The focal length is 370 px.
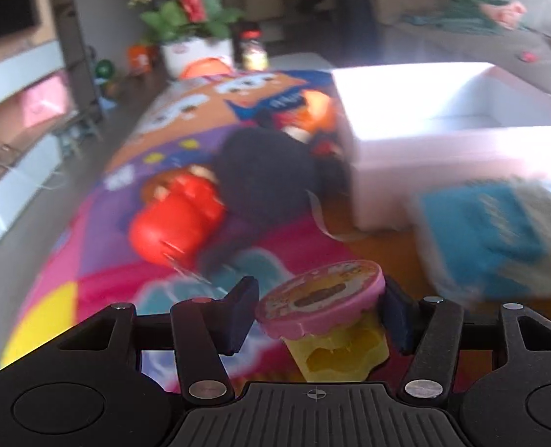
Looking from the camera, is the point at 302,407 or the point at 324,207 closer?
the point at 302,407

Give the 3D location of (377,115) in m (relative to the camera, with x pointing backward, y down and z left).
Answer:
(-0.386, -0.121, -0.112)

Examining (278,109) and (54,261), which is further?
(278,109)

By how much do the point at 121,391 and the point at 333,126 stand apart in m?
0.286

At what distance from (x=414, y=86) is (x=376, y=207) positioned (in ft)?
0.674

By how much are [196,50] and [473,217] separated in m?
1.191

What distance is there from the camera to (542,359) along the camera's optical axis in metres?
0.059

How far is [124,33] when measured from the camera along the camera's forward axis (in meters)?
3.800

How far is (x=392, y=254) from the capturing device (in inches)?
9.39

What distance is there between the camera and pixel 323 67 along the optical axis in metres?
1.170

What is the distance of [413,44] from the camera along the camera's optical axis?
58.19 inches

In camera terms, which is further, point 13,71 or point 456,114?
point 13,71

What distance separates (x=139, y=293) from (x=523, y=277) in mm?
242

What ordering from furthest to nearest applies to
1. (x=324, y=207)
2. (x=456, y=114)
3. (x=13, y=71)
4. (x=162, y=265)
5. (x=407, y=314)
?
(x=13, y=71) > (x=456, y=114) > (x=324, y=207) > (x=162, y=265) > (x=407, y=314)

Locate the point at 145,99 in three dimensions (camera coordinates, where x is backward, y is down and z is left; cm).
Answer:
(-290.2, -104.6, 114.5)

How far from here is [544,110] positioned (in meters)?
0.252

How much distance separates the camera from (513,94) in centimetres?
30.2

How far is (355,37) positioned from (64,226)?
6.370 ft

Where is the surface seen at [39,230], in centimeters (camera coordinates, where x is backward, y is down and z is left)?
(-143.8, 5.2, 109.4)

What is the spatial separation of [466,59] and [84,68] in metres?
2.649

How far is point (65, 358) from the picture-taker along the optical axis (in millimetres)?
66

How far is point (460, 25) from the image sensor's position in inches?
49.20

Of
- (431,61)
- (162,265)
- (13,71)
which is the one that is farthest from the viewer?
(13,71)
